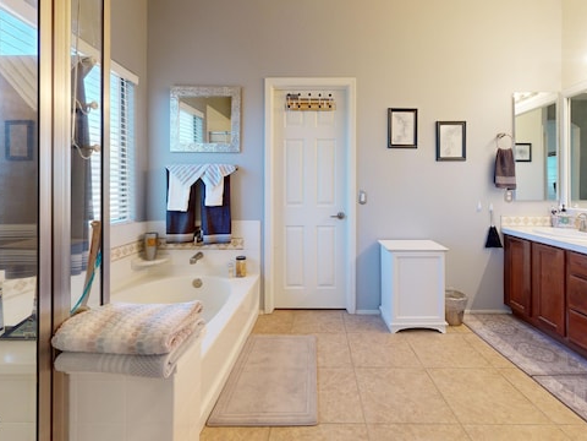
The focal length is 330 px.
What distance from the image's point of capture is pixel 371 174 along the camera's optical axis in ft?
9.86

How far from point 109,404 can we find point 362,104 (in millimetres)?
2820

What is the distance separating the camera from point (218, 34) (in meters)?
3.06

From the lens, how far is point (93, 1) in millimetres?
1179

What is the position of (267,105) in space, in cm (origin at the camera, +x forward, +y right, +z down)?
(303, -23, -105)

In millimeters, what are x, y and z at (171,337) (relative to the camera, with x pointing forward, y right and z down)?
(941, -336, 326)

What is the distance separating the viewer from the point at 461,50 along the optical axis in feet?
9.52

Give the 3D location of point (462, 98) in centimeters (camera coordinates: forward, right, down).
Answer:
(292, 158, -113)

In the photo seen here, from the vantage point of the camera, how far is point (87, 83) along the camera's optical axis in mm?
1135

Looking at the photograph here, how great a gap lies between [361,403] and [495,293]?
6.60ft

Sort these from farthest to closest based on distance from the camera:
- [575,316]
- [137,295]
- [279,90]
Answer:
[279,90] > [137,295] > [575,316]

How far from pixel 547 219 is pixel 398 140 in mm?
1594

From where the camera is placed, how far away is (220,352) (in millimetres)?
1901

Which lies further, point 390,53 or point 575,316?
point 390,53

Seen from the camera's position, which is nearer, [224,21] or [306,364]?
[306,364]

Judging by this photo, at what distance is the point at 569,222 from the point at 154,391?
3.37 meters

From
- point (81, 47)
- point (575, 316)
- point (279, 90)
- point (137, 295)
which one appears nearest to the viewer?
point (81, 47)

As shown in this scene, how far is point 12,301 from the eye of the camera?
107 centimetres

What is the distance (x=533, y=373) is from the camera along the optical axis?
1944 mm

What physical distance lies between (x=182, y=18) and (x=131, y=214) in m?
1.84

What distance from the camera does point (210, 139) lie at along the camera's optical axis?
122 inches

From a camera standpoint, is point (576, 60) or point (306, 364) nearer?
point (306, 364)

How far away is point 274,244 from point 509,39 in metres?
2.91
